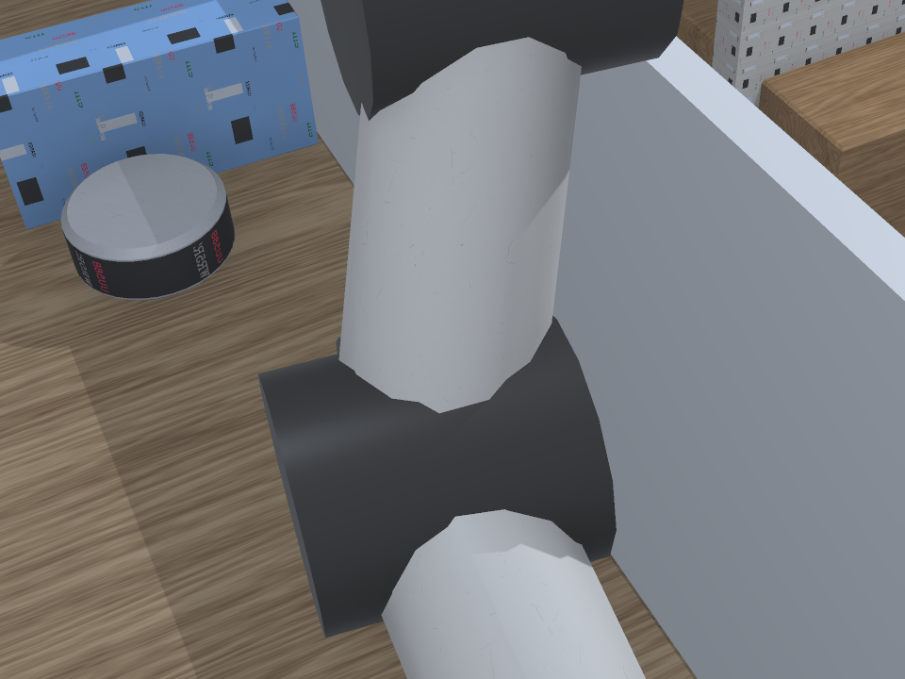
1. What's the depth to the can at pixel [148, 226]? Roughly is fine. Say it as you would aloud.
Twenty-seven inches.
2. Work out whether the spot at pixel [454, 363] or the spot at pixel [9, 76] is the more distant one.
The spot at pixel [9, 76].
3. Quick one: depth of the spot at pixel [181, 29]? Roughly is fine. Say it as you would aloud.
Twenty-eight inches.
